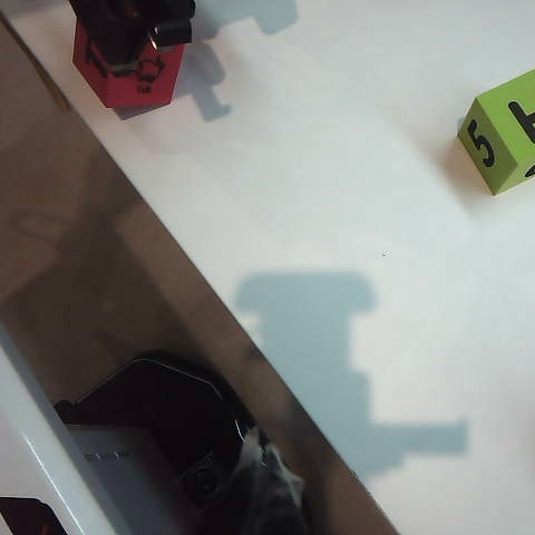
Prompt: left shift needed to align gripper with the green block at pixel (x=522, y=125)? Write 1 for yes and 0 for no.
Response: 0

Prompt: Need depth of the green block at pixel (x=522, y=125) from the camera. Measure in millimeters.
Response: 306

